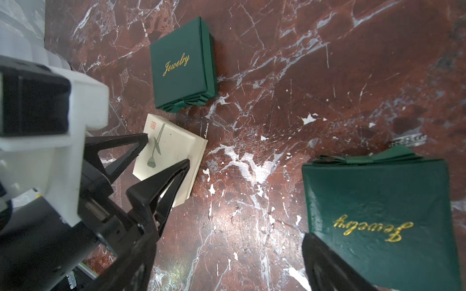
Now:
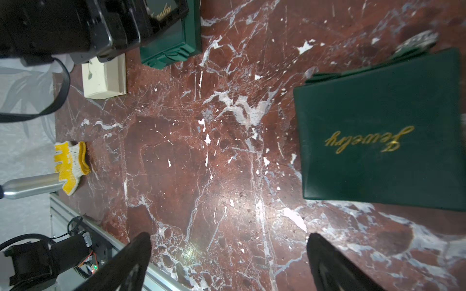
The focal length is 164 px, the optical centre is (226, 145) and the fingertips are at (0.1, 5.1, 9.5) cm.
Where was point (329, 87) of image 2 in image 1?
[336, 174]
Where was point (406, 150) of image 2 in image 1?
[406, 243]
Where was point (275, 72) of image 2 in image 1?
[281, 137]
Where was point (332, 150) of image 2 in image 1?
[340, 231]
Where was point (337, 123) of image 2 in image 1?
[344, 208]
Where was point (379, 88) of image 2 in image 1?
[381, 183]
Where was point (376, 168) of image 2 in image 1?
[380, 254]
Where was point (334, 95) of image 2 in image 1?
[341, 181]
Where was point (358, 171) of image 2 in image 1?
[364, 255]
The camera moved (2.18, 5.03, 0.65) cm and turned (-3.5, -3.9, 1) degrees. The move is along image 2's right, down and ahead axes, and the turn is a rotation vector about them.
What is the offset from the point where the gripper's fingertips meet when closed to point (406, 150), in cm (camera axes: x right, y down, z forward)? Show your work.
Match in image 1: (406, 243)
Lens distortion: small, but non-square pixels can throw off triangulation
Estimated depth ≈ 9.9 cm
Right of the camera = (x − centre x) × depth / focal length = (406 − 226) × 9.9 / 164 = 10.9 cm
Down from the camera = (y − centre y) × depth / focal length = (150 − 145) × 9.9 / 164 = 0.3 cm
From the fingertips = (right, down, depth) − fingertips = (10.9, 0.3, 9.9) − (0.1, 5.1, 9.5) = (10.8, -4.8, 0.4) cm
Between the fingers? no
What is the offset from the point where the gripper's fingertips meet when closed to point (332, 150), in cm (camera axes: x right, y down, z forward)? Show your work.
Match in image 1: (340, 231)
Lens distortion: small
With the camera's turn undone = (340, 231) rotated by (3.5, 3.9, -1) degrees = (355, 220)
Parallax in y = 220 − 150 = 70 px
Pixels from centre = 220 − 145 = 75 px
Depth = (focal length × move down − pixels from centre × move ahead) / parallax = (164 × 5.03 − 75 × 0.65) / 70 = (824.92 − 48.75) / 70 = 776.17 / 70 = 11.1 cm
Right of the camera = (x − centre x) × depth / focal length = (332 − 226) × 11.1 / 164 = 7.2 cm
Down from the camera = (y − centre y) × depth / focal length = (150 − 145) × 11.1 / 164 = 0.3 cm
From the fingertips = (right, down, depth) − fingertips = (7.2, 0.3, 11.1) − (0.1, 5.1, 9.5) = (7.1, -4.8, 1.6) cm
Between the fingers? no
